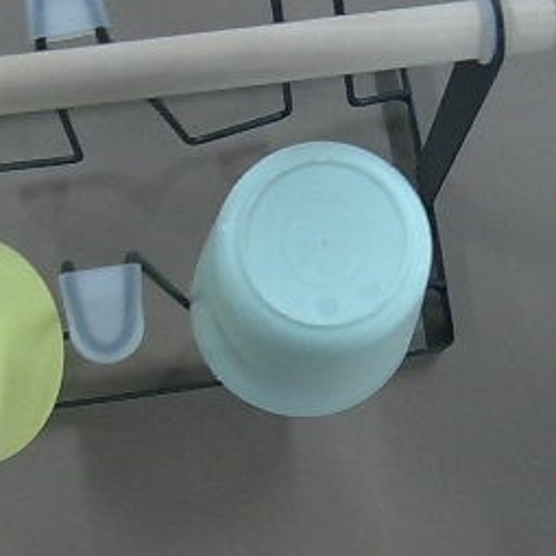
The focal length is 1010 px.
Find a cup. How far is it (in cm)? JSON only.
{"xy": [312, 269], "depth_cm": 26.1}
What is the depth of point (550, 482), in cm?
41.1
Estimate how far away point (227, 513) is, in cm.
41.4
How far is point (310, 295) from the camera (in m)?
0.260
